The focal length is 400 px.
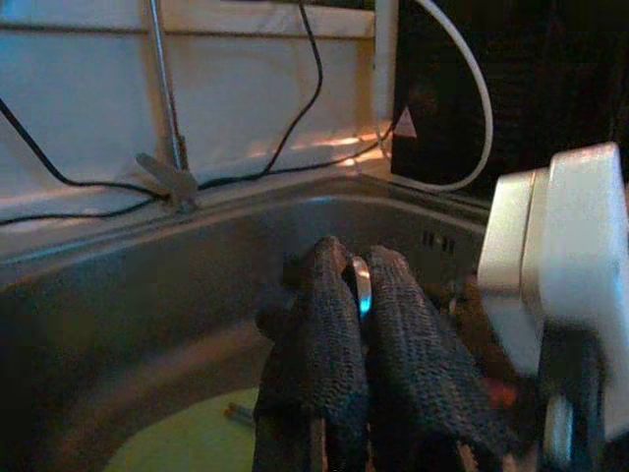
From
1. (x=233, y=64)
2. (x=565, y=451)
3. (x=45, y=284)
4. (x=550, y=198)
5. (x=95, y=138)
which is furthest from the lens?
(x=233, y=64)

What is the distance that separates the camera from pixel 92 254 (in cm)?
39.2

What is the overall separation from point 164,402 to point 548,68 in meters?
0.537

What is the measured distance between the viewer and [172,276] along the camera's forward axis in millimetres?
447

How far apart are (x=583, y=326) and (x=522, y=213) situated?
0.095ft

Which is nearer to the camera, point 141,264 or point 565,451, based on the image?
point 565,451

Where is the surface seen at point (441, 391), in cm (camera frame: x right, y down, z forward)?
(1.8, 2.2, 5.7)

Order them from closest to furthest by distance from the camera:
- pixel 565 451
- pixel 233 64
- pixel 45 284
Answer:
pixel 565 451 < pixel 45 284 < pixel 233 64

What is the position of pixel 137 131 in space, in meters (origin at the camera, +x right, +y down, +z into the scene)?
(-0.212, -0.125, 0.464)

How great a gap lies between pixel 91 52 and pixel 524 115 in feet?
1.544

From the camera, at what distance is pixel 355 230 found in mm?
542

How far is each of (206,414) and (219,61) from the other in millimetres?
424

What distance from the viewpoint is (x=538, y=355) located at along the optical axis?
97 mm

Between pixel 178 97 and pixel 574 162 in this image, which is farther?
pixel 178 97

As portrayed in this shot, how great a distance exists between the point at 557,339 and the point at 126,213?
0.484 m

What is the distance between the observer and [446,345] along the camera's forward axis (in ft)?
0.210

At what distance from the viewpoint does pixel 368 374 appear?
0.066 metres

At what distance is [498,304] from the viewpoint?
9.2cm

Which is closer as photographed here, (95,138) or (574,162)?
(574,162)

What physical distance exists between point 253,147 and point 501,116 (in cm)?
33.5

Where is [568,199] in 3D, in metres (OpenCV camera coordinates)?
(0.056, -0.008, 0.088)

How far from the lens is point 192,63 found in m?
0.490

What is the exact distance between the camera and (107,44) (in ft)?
1.378
